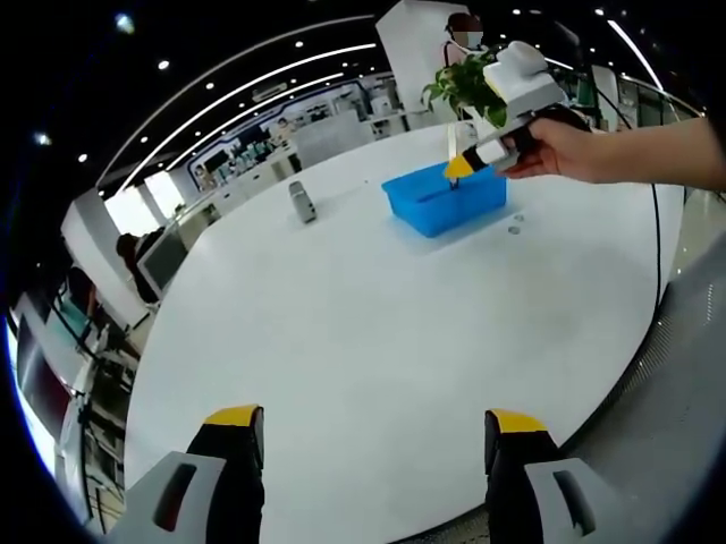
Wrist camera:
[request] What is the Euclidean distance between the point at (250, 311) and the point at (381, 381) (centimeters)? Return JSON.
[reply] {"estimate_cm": 23.2}
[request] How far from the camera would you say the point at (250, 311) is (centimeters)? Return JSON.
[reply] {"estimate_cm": 31.7}
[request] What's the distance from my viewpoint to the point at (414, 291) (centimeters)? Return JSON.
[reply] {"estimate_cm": 25.1}
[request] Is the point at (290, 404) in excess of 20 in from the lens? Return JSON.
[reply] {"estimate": false}
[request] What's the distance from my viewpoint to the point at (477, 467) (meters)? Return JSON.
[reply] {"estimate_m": 0.122}
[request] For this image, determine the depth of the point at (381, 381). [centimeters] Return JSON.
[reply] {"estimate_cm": 19.2}
